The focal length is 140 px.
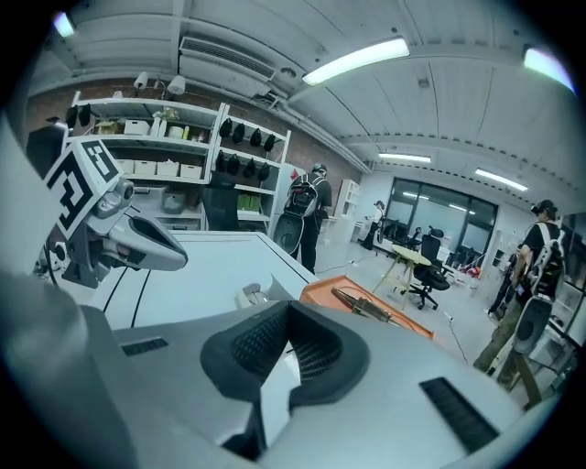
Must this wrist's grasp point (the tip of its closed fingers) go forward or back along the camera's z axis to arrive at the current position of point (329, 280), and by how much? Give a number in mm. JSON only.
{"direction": "forward", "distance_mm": 180}

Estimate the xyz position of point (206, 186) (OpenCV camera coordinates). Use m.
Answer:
(-0.818, -0.442, 1.150)

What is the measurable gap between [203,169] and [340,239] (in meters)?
3.622

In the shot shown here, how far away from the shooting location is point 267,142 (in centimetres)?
167.4

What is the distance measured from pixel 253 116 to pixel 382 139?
275.0cm

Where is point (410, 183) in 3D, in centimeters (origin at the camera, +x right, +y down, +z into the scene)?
(380.1, -158.3, 349.1)

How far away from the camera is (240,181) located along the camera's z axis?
85.79 inches

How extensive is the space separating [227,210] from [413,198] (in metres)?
5.037

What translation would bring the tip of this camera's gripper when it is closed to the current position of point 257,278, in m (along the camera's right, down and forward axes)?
(-0.090, 0.075, 0.259)

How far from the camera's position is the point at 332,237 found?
3.882 metres

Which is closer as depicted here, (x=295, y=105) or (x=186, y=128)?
(x=186, y=128)

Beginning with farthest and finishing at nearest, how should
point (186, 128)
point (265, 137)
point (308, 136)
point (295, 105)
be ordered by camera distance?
point (308, 136), point (295, 105), point (265, 137), point (186, 128)

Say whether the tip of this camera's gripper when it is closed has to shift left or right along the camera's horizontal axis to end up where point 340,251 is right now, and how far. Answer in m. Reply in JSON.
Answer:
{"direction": "right", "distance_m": 1.137}

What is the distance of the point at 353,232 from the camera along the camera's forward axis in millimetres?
4521

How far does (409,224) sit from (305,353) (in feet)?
16.600

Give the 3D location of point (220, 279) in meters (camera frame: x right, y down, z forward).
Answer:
(-0.186, 0.121, 0.320)

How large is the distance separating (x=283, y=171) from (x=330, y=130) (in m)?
2.155

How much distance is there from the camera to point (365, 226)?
436.1 cm

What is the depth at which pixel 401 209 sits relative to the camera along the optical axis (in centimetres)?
376.4

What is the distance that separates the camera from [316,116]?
97.83 inches

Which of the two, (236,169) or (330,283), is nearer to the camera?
(330,283)

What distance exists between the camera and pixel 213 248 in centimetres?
46.7

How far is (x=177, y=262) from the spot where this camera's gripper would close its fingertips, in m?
0.145

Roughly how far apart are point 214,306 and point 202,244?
0.323 meters

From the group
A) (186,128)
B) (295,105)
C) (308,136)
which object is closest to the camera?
(186,128)

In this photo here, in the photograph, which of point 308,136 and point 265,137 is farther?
point 308,136

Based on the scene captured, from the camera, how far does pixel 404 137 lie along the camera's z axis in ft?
6.700
